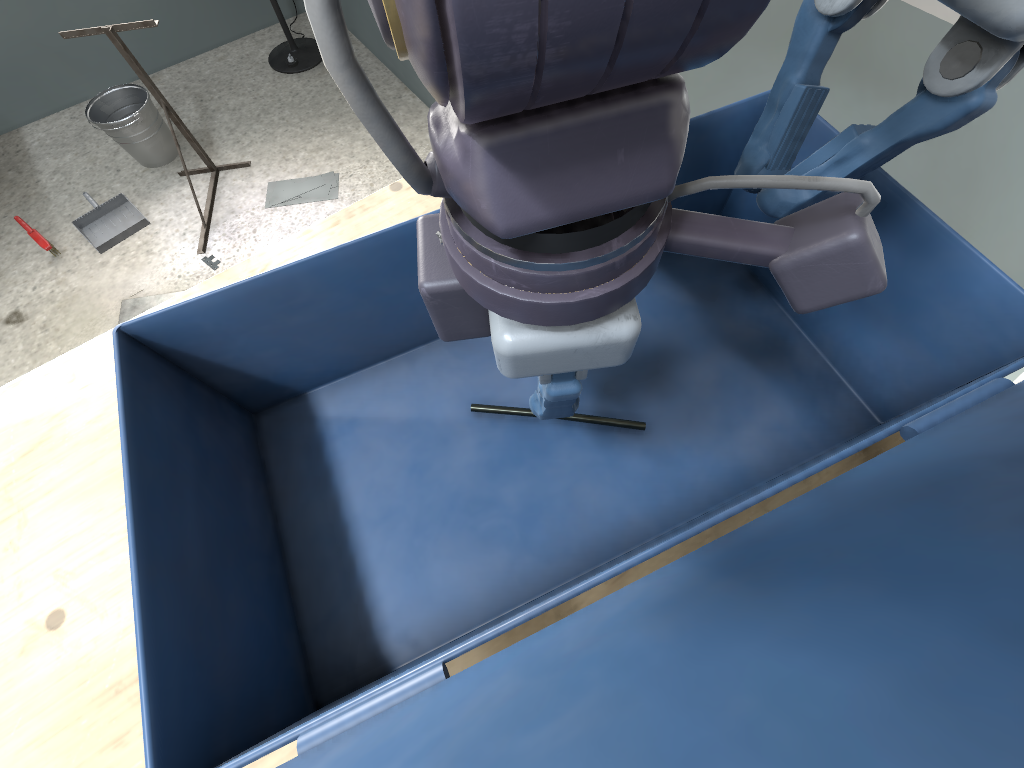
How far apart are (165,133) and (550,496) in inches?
111.14

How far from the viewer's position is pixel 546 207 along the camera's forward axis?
10.2cm

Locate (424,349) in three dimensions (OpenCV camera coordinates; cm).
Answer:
(-6.7, -2.6, 34.2)

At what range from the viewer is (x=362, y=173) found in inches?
84.38

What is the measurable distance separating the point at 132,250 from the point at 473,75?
2.62 metres

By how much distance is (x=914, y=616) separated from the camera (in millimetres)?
83

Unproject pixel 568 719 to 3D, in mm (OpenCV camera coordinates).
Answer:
(12, 74, 99)

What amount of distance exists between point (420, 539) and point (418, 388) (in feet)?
0.35

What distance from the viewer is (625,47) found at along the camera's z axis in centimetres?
7.0

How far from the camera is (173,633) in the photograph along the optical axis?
0.18 metres

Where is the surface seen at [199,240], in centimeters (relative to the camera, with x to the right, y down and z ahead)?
(-139.3, -64.0, 200.0)

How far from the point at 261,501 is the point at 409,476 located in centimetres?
9.3

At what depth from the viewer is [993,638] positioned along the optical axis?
7.1 centimetres

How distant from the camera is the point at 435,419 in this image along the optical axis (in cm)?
31.8

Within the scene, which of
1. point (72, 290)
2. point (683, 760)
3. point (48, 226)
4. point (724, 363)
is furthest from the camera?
point (48, 226)

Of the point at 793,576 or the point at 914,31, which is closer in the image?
the point at 793,576

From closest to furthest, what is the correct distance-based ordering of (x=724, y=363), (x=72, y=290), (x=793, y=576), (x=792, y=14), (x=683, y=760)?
(x=683, y=760) < (x=793, y=576) < (x=724, y=363) < (x=792, y=14) < (x=72, y=290)

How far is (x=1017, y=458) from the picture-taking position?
0.406 ft

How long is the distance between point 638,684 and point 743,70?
117.6 cm

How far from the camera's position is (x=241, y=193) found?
6.954ft

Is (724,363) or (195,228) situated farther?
(195,228)

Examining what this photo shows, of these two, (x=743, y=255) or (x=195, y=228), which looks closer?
(x=743, y=255)

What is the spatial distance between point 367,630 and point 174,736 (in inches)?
4.46
